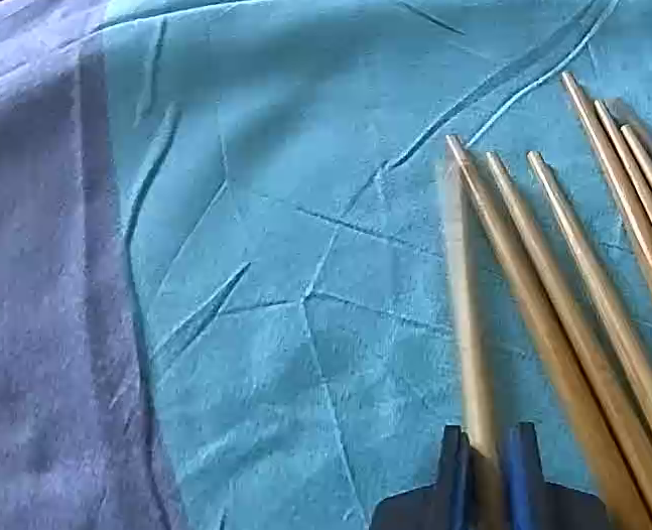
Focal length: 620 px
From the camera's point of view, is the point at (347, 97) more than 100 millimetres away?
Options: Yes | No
Yes
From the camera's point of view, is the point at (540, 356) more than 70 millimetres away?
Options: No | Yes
Yes
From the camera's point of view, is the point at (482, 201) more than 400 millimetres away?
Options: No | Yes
No
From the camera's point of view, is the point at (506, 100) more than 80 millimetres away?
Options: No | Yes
Yes
